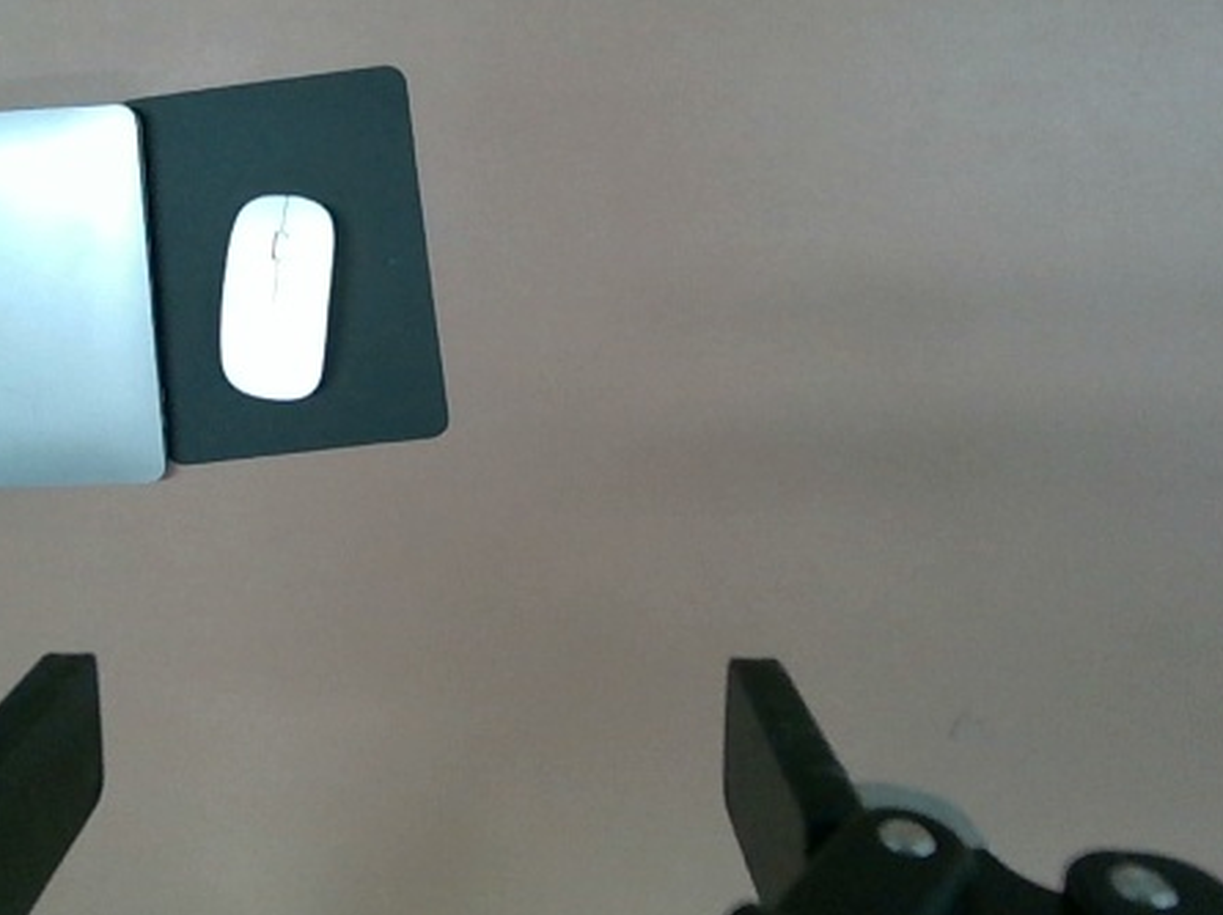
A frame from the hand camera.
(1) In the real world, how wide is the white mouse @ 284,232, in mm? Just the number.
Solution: 59
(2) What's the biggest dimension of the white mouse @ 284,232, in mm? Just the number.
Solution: 113
